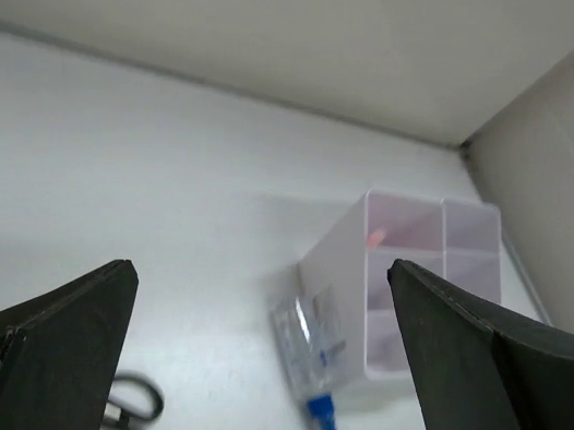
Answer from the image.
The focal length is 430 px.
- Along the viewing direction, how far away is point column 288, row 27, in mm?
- Approximately 526 millimeters.
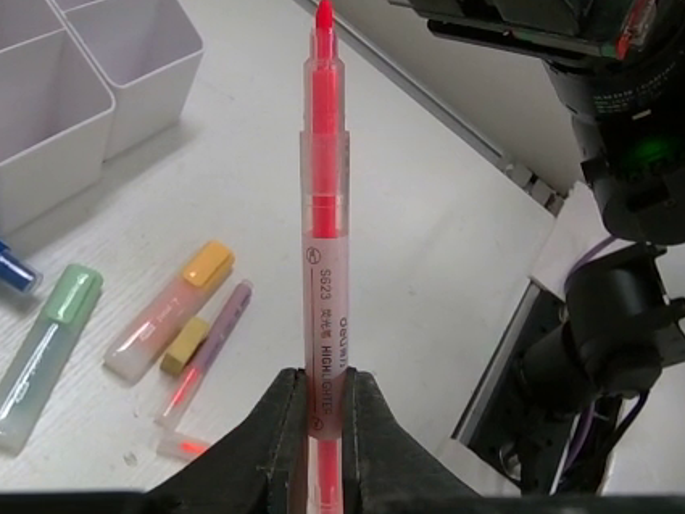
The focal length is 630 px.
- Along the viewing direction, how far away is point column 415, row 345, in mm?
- Approximately 483 millimeters.
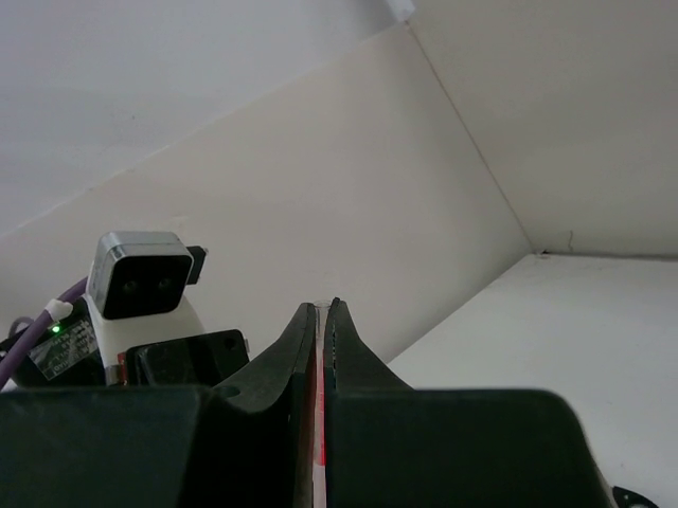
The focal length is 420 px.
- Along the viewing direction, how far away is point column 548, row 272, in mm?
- Approximately 787 millimeters.
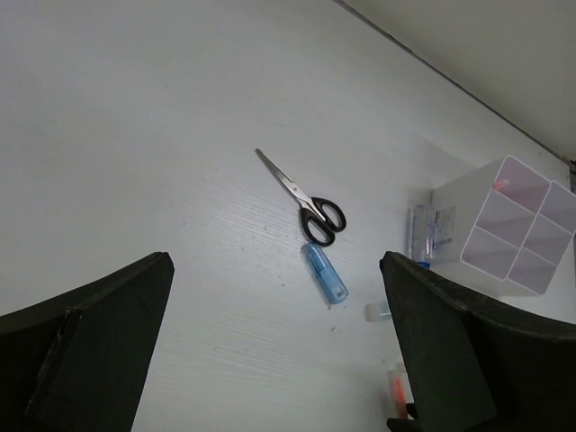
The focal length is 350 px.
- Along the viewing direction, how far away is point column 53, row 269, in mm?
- Approximately 325 millimeters.
